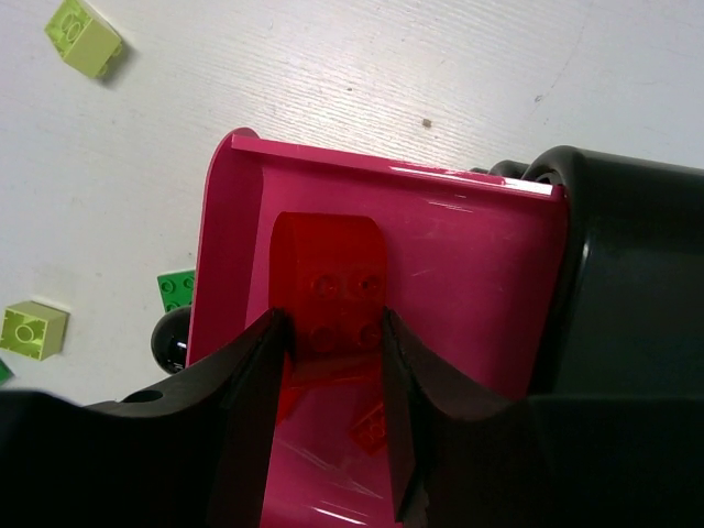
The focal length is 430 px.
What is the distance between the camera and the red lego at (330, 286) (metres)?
The red lego at (330, 286) sits about 0.139 metres away.
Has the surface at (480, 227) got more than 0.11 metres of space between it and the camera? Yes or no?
yes
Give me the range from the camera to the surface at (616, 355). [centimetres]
11.9 centimetres.
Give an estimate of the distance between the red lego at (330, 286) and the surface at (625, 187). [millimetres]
The distance is about 90 millimetres.
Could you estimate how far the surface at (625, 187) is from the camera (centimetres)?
Roughly 11.8 centimetres from the viewpoint.
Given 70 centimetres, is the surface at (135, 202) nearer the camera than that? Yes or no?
yes
